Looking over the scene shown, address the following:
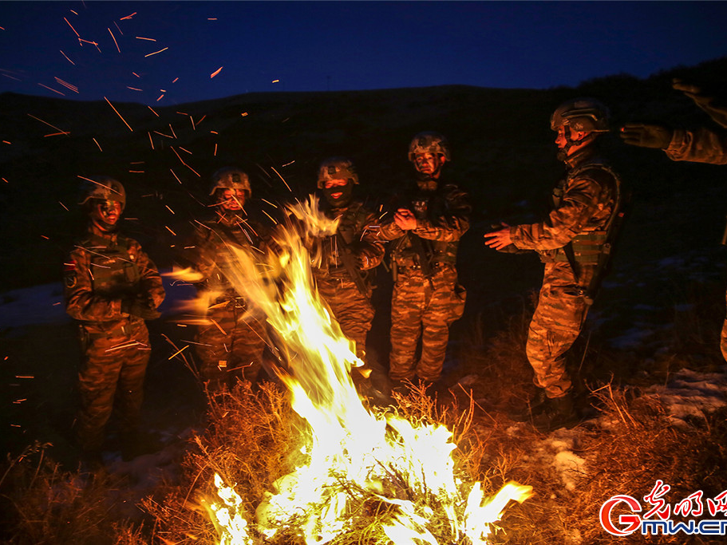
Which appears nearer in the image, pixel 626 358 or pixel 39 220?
pixel 626 358

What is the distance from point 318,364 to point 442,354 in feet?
6.37

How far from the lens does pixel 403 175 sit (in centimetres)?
2143

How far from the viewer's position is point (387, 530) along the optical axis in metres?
3.18

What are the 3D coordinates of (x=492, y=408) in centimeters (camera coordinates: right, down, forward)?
(168, 177, 560)

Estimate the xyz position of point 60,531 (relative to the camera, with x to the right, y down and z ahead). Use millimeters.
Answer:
(-2830, 2411, 3874)

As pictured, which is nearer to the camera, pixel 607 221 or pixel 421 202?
pixel 607 221

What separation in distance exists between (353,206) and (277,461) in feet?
11.0

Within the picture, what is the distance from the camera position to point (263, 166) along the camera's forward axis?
24.8 m

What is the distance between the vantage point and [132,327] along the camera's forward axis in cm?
507

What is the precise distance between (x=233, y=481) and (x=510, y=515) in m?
2.55

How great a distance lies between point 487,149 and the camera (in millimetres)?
23364

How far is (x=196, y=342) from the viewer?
5944mm

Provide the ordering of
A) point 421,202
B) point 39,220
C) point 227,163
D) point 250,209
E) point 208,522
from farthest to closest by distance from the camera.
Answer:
point 227,163
point 39,220
point 250,209
point 421,202
point 208,522

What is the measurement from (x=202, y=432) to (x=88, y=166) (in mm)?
27387

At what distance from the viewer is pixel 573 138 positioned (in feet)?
14.7

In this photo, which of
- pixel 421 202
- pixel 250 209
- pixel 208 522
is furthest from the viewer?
pixel 250 209

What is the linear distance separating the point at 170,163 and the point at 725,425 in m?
28.3

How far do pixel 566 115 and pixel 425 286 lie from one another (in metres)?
2.50

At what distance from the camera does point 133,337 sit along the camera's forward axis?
510cm

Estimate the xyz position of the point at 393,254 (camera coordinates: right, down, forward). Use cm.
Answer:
(40, -24, 571)

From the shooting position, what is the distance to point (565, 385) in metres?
4.74

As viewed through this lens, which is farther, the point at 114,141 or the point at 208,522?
the point at 114,141
